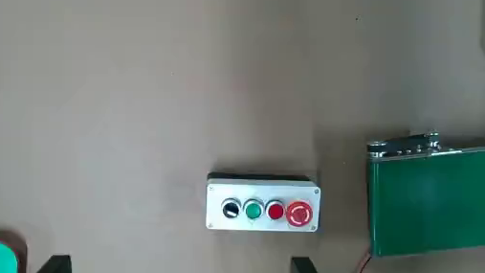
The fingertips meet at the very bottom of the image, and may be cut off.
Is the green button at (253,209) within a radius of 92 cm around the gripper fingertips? yes
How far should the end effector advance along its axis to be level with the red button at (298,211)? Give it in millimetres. 376 mm
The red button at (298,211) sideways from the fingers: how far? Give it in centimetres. right by 14.1 cm
